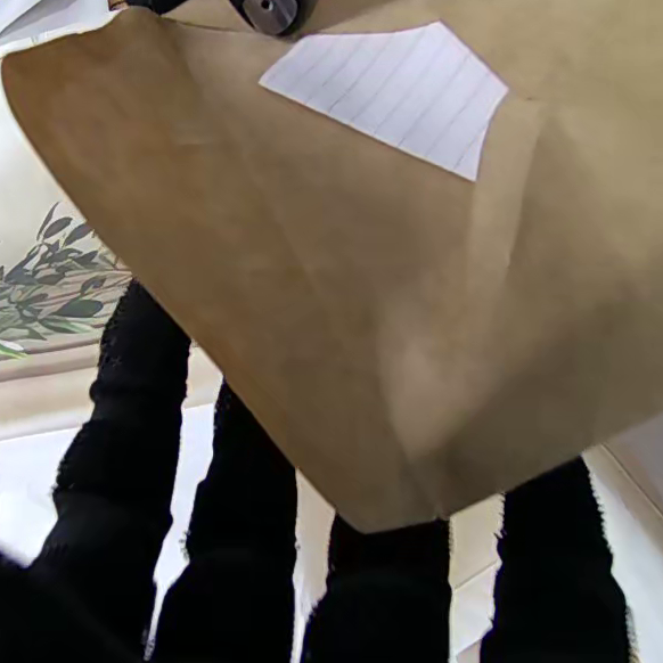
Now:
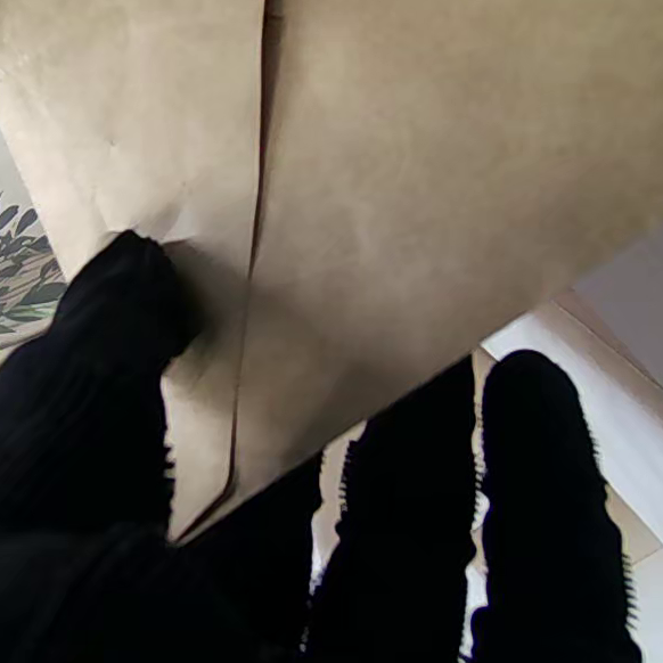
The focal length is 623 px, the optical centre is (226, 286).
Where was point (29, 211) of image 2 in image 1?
[80, 225]
